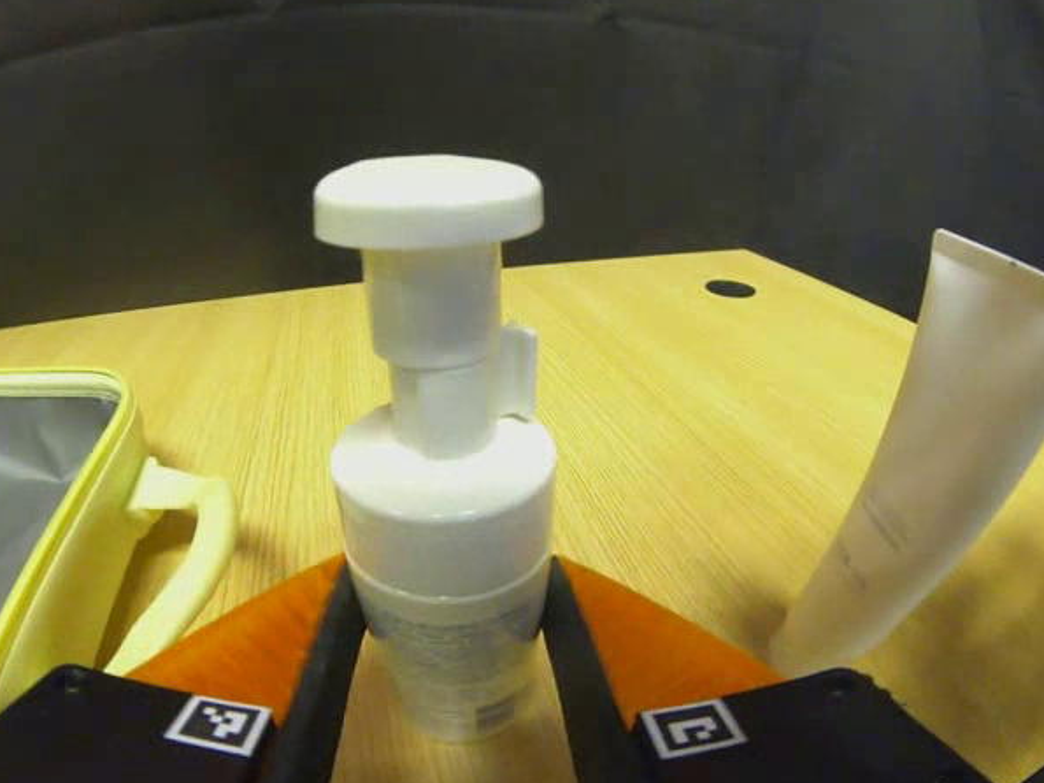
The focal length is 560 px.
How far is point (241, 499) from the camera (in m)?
0.321
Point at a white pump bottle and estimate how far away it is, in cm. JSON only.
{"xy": [446, 460], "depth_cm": 10.1}
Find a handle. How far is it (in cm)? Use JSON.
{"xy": [172, 490], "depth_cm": 22.9}
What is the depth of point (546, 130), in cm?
55.0
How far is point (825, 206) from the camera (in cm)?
68.2
